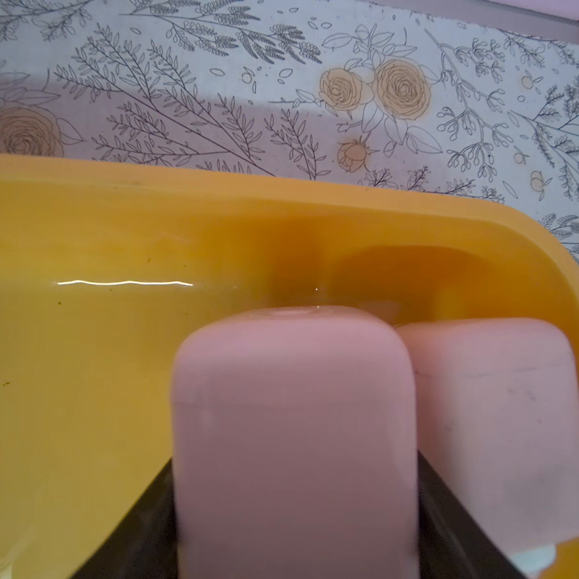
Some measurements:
To tow the pale pink pencil sharpener at (497, 392) closer to the centre of the photo, which side of it should the rope be tied to, right or left?
A) right B) left
=> B
Want the yellow tray at (2, 437) farther from the image centre? Push it from which side, left or right?
A) right B) left
=> A
